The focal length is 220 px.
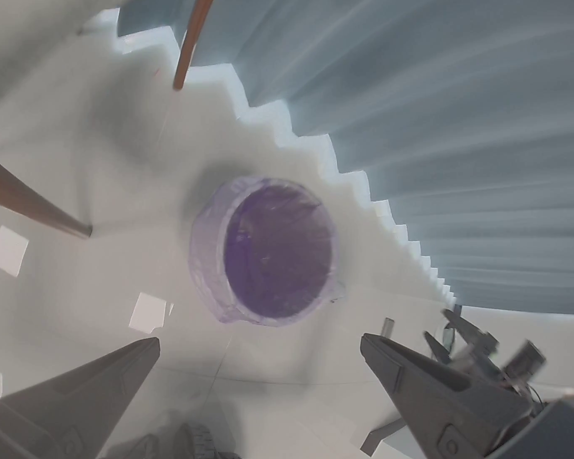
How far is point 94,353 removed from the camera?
12.24 inches

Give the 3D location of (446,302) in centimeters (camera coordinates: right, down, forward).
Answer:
(137.2, 59.9, 159.5)

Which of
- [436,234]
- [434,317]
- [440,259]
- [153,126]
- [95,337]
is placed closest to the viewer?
[95,337]

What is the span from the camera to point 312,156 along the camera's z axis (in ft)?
2.371

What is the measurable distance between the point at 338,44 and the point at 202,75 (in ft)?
1.199

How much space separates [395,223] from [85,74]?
4.227 feet

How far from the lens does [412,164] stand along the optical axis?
66.4 cm

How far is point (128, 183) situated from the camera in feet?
1.258

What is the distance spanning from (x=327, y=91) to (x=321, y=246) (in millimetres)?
378

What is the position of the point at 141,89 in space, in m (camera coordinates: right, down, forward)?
(-0.341, -0.348, 0.396)

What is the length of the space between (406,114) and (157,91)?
25.05 inches

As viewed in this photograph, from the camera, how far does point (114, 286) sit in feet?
1.172

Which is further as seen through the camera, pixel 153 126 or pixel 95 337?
pixel 153 126

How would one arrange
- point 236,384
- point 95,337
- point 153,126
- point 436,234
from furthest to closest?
point 436,234, point 236,384, point 153,126, point 95,337

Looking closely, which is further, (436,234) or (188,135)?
(436,234)

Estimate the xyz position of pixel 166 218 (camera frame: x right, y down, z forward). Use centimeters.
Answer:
(-26.5, -2.7, 43.2)

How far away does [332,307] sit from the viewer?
0.740 m

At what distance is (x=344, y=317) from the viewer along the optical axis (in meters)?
0.779

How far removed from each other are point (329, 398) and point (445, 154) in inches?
37.61

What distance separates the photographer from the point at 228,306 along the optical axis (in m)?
0.287

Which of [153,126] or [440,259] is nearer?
[153,126]

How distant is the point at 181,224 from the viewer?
0.453m

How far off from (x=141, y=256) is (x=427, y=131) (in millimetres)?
738
